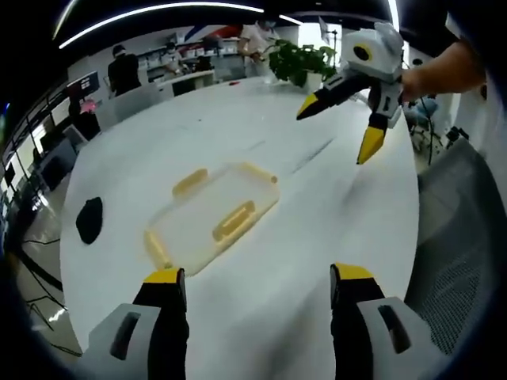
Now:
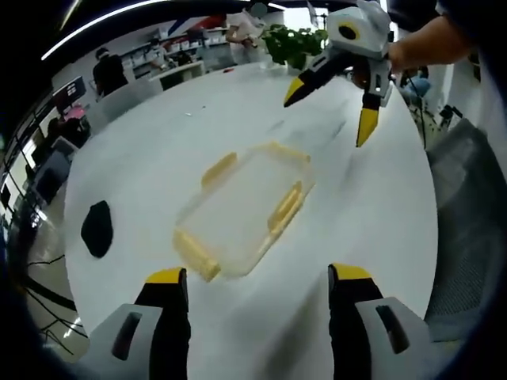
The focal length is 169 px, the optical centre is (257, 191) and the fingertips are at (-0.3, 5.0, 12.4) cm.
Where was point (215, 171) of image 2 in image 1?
[185, 185]
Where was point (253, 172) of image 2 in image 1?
[221, 187]
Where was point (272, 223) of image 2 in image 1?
[217, 235]
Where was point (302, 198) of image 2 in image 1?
[257, 215]
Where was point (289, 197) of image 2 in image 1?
[236, 215]
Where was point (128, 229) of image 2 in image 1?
[115, 225]
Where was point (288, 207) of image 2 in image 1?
[236, 223]
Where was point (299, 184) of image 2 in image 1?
[251, 203]
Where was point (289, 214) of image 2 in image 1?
[239, 229]
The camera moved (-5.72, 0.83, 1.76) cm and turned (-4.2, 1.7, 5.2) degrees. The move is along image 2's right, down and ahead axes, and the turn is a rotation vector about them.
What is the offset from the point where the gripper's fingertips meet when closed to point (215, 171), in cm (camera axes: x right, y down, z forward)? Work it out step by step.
Match in image 1: (185, 185)
Lens distortion: too large to triangulate
Depth by eye ≈ 19.9 cm
Right of the camera ≈ -5.1 cm
Down from the camera ≈ -2.4 cm
From the fingertips = (right, down, depth) − fingertips = (-5.1, -2.4, 19.9) − (-0.3, 5.0, 12.4) = (-4.8, -7.4, 7.5) cm
Between the fingers? no
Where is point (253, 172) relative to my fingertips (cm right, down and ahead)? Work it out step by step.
Match in image 1: (221, 187)
Lens distortion: small
Corrected for the turn = (221, 187) rotated by (4.2, -1.7, -5.2) degrees = (215, 178)
Shift in x = 215 − 253 = -38 px
Pixels from centre = 215 − 257 = -42 px
Depth = (focal length × move right − pixels from centre × move ahead) ÷ shift = (169 × (-5.72) − (-42) × 1.76) ÷ (-38) = (-966.68 − (-73.92)) ÷ (-38) = -892.76 ÷ (-38) = 23.5 cm
Right of the camera = (x − centre x) × depth ÷ focal length = (253 − 257) × 23.5 ÷ 169 = -0.6 cm
Down from the camera = (y − centre y) × depth ÷ focal length = (172 − 191) × 23.5 ÷ 169 = -2.6 cm
From the fingertips = (right, down, depth) − fingertips = (-0.6, -2.6, 23.5) − (-0.3, 5.0, 12.4) = (-0.3, -7.6, 11.1) cm
Between the fingers? no
